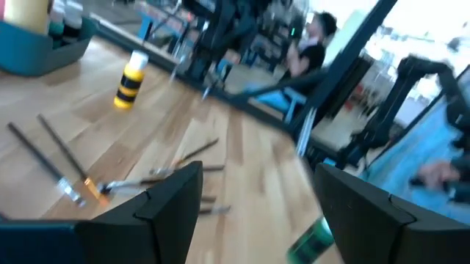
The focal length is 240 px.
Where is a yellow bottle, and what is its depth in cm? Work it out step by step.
Position in the image: (131, 78)
Endpoints: (122, 108), (141, 51)
Span in the image = √((141 − 122)² + (108 − 51)²) = 60 px
Actual span ≈ 10.7 cm
Distance from the camera = focal length × actual span / span in the image = 240 × 10.7 / 60 = 42.8 cm
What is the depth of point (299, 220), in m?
0.424
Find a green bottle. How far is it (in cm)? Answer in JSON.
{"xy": [312, 242], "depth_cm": 30.8}
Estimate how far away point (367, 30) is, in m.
0.636
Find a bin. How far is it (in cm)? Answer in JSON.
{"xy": [44, 51], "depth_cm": 35.5}
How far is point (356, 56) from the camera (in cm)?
66.6
